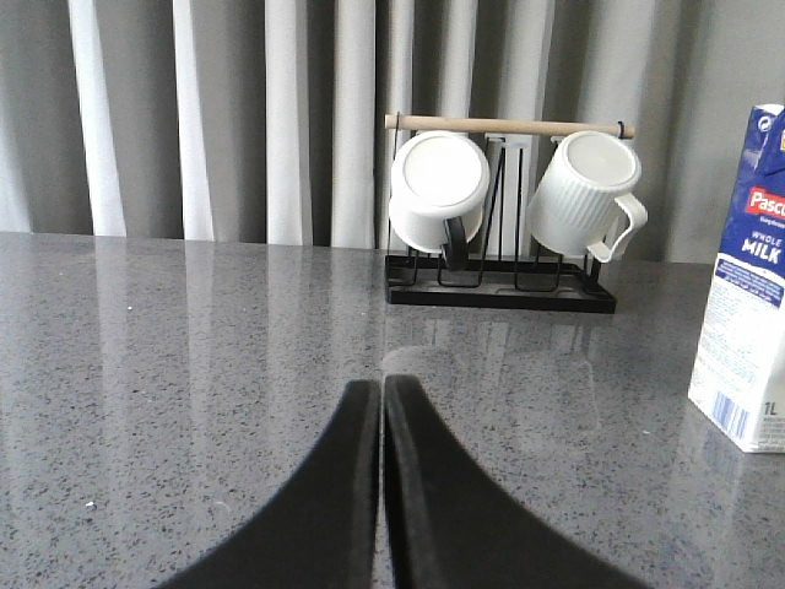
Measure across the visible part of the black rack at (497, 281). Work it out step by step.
Real size ≈ 17.0 cm
Endpoints: (499, 307), (506, 143)
Apparent size = √((506 - 499)² + (307 - 143)²) = 164 px
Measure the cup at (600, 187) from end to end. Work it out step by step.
Real size ≈ 11.3 cm
Endpoints: (567, 254), (622, 143)
Apparent size = √((622 - 567)² + (254 - 143)²) = 124 px
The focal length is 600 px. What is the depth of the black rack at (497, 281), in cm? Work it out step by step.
Depth = focal length × real size / apparent size = 600 × 17.0 / 164 = 62.2 cm
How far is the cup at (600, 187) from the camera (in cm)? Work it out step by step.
Depth = focal length × real size / apparent size = 600 × 11.3 / 124 = 54.7 cm
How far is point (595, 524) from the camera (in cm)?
29.5
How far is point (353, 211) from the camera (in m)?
0.768
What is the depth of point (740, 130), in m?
0.742
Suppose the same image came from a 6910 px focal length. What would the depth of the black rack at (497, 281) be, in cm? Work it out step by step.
Depth = focal length × real size / apparent size = 6910 × 17.0 / 164 = 716.3 cm
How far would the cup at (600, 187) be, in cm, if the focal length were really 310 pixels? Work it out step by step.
Depth = focal length × real size / apparent size = 310 × 11.3 / 124 = 28.2 cm
